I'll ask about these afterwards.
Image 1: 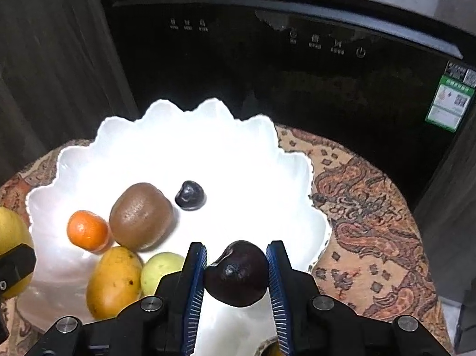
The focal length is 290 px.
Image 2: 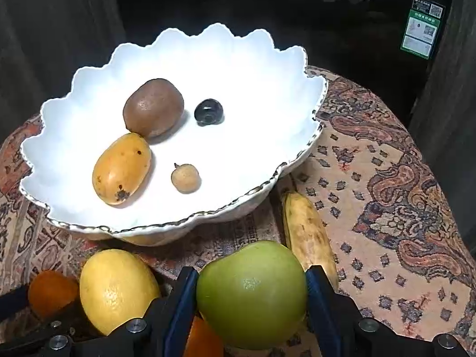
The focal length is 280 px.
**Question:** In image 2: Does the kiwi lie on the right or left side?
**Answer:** left

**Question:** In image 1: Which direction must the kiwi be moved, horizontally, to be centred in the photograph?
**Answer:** right

